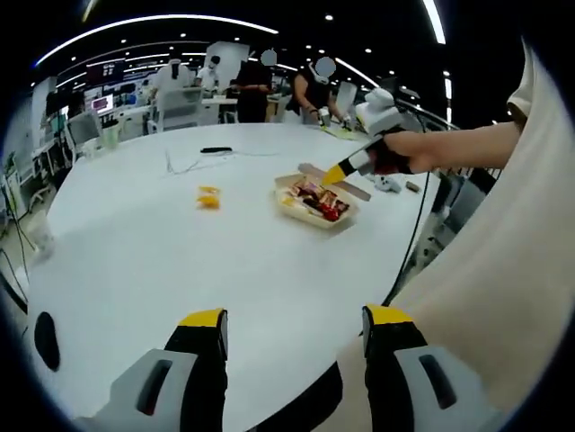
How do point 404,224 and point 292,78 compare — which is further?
point 292,78

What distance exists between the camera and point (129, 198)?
34.3cm

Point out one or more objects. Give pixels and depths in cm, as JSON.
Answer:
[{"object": "loose snack", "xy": [208, 196], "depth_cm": 37.7}, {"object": "bare white desk", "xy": [162, 261], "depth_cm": 25.2}]

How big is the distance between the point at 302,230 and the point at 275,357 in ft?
0.82

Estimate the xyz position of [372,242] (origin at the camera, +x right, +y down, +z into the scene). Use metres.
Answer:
(0.183, 0.050, 0.404)

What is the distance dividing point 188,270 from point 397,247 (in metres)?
0.44

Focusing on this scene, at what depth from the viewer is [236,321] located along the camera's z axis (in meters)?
0.21

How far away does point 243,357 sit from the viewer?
0.18 m

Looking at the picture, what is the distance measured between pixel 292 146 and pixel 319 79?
1112 mm

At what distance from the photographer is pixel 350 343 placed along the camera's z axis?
216 mm

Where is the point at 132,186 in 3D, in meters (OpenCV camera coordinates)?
(-0.431, -0.091, 0.379)

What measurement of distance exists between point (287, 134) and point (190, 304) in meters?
1.04

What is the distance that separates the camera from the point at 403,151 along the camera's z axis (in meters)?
0.25

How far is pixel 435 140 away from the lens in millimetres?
208

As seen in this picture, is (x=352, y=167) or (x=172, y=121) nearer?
(x=352, y=167)

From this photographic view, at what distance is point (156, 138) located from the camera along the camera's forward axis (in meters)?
0.70

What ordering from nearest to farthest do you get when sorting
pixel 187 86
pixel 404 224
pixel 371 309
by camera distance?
pixel 371 309, pixel 404 224, pixel 187 86

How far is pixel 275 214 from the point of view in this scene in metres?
0.41
